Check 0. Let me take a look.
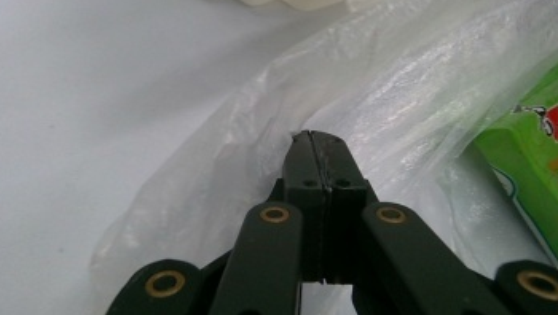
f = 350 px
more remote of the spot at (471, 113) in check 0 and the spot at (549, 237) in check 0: The spot at (471, 113) in check 0
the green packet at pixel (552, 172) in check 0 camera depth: 0.11 metres
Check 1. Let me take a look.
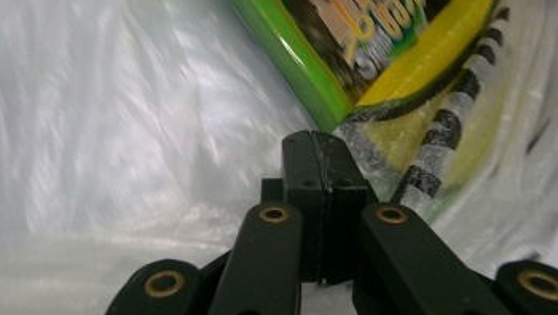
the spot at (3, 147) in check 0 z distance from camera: 0.09 metres
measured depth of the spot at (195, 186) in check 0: 0.09 metres
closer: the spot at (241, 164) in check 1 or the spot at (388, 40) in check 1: The spot at (241, 164) in check 1
